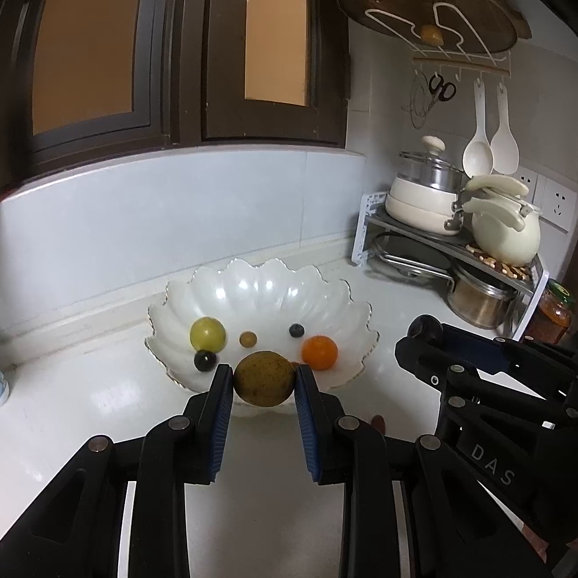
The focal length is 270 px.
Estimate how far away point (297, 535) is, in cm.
17.2
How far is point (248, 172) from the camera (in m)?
0.41
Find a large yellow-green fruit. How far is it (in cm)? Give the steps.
Pixel: (265, 374)
Edges: (264, 351), (264, 406)
Size in the image = 406 - 351 = 55 px
Real size: about 2.4 cm
Depth = focal length * real size / size in the image = 270 * 2.4 / 55 = 11.8 cm
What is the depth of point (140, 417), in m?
0.27
